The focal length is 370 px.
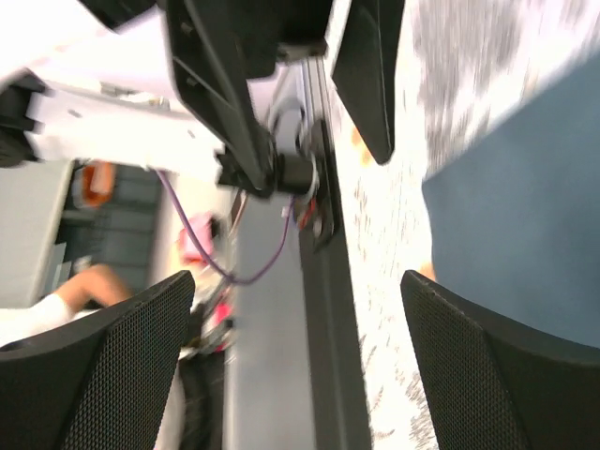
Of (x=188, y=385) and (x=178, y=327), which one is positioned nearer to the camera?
(x=178, y=327)

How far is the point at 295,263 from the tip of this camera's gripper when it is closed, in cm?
41.7

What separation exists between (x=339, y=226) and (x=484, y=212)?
0.237m

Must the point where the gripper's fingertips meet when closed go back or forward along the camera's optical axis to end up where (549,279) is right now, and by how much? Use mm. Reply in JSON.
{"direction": "forward", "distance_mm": 32}

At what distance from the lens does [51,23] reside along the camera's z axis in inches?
10.14

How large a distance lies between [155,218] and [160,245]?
181mm

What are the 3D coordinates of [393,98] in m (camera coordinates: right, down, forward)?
(0.047, -0.066, 0.187)

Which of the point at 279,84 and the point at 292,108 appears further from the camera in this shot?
the point at 279,84

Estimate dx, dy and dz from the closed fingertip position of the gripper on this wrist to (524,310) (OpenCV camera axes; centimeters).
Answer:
(11.9, 2.4, 4.2)

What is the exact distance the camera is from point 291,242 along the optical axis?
0.593m

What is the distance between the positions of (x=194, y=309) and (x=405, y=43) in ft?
3.170

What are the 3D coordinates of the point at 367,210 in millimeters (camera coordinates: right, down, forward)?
(73, -20, 400)

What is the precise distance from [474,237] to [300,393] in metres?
0.354

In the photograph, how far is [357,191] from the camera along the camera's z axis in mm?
426

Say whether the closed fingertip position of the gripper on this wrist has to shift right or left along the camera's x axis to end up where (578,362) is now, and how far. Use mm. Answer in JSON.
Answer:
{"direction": "right", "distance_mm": 44}

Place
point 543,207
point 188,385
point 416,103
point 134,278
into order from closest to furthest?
point 543,207, point 416,103, point 188,385, point 134,278

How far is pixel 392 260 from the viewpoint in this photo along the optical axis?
1.151 ft

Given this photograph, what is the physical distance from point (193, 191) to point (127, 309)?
230.9cm

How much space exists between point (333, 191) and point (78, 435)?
0.427 meters

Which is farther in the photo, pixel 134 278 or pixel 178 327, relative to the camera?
pixel 134 278

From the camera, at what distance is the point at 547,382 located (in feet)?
0.197

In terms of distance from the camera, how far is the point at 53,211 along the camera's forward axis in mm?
2339

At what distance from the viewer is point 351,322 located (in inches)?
15.81

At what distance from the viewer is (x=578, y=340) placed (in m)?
0.167

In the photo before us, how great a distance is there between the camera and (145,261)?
225.5 cm

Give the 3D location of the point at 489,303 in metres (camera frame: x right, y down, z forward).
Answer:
(0.110, 0.043, 0.212)

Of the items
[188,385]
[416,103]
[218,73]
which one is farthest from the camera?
[188,385]
